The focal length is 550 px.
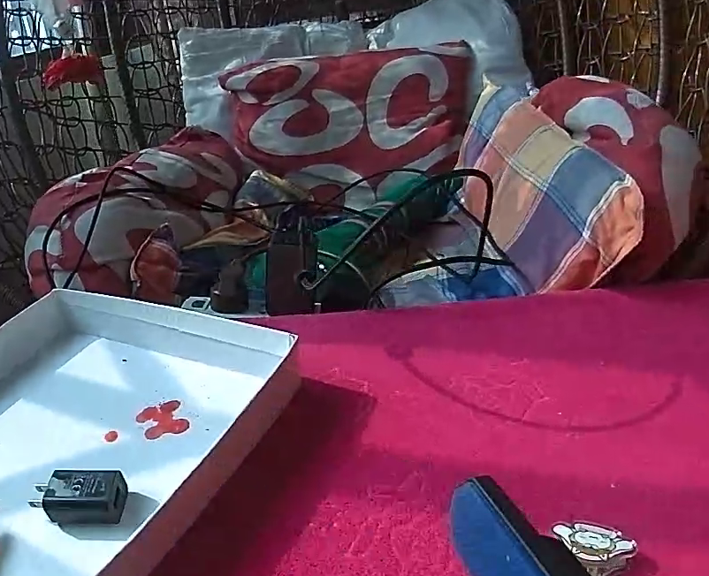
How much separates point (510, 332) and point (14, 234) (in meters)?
0.52

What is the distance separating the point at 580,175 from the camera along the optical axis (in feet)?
1.37

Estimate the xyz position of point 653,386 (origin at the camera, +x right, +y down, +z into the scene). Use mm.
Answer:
(195, 57, 306)

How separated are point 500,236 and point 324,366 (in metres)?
0.25

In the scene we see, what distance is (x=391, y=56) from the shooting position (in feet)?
2.52

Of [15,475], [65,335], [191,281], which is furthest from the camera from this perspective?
[191,281]

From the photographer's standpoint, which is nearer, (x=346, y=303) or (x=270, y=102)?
(x=346, y=303)

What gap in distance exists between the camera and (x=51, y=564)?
22.7cm

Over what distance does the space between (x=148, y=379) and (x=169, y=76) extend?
0.64 metres

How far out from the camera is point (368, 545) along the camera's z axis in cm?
24.1

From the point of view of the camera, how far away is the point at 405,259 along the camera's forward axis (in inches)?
22.34

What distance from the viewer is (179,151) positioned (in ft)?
2.21

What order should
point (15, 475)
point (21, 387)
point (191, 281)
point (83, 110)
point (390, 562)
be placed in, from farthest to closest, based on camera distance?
point (83, 110) → point (191, 281) → point (21, 387) → point (15, 475) → point (390, 562)

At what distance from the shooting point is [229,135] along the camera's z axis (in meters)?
0.77

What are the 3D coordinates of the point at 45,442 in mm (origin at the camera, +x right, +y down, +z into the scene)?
(-203, 104, 311)

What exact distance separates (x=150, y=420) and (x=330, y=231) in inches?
11.50

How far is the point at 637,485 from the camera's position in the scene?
246 millimetres

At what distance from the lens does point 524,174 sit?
0.50 m

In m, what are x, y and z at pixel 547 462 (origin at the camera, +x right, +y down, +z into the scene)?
(0.108, 0.090, 0.271)

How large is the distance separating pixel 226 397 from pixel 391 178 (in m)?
0.47

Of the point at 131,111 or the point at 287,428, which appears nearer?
the point at 287,428

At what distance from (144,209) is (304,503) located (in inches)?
14.72

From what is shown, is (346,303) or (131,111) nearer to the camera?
(346,303)
